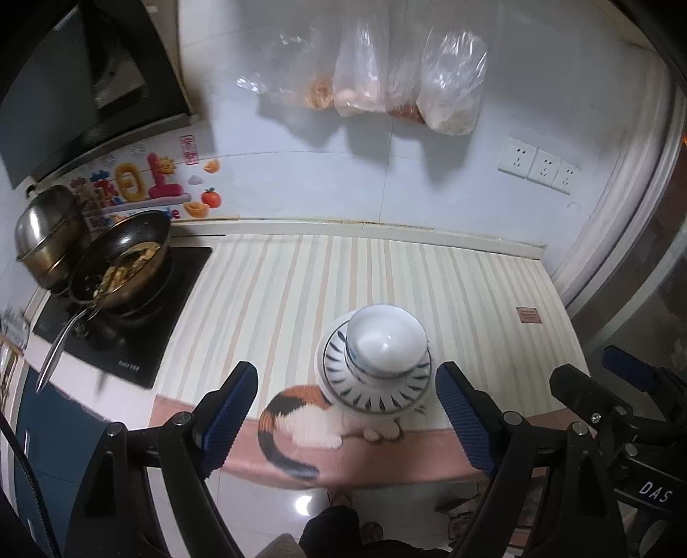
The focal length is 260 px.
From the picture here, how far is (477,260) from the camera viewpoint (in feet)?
2.081

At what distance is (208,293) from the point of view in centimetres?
52.8

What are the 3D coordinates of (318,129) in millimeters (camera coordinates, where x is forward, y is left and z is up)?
(454, 54, 325)

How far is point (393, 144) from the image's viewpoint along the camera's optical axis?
473 millimetres

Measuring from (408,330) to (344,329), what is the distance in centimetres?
11.6

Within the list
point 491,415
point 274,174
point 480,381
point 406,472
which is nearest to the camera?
point 491,415

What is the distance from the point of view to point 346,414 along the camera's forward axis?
15.16 inches

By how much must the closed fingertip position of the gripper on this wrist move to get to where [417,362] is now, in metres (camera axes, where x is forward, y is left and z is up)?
(0.194, -0.094, -0.057)

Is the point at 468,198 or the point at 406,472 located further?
the point at 468,198

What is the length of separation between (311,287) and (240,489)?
3.171 feet

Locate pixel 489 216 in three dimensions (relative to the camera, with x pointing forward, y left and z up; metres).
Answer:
(0.587, -0.374, 0.193)

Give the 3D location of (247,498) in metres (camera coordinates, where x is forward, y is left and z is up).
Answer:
(0.793, 0.412, -0.877)

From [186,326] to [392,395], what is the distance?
423mm

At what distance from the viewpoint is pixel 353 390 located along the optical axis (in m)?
0.388

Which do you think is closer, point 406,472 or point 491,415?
point 491,415

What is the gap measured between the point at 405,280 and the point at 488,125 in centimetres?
39.7

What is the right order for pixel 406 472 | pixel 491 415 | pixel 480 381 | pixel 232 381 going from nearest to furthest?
pixel 491 415 < pixel 232 381 < pixel 406 472 < pixel 480 381

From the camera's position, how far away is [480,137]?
0.430 m

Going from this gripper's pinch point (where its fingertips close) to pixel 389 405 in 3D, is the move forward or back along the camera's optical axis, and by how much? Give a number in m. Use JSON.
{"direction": "forward", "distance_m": 0.239}

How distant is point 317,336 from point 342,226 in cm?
29.6

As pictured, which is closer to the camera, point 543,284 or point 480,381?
point 480,381

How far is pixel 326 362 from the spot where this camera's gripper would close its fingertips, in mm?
285

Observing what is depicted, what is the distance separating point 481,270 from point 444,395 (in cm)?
60.1

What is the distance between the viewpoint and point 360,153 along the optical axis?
0.493m

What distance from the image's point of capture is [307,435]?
358 mm

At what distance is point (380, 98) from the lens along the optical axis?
1.026ft

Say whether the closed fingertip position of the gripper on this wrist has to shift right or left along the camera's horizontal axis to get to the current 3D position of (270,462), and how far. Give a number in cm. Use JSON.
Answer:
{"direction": "left", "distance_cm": 11.3}
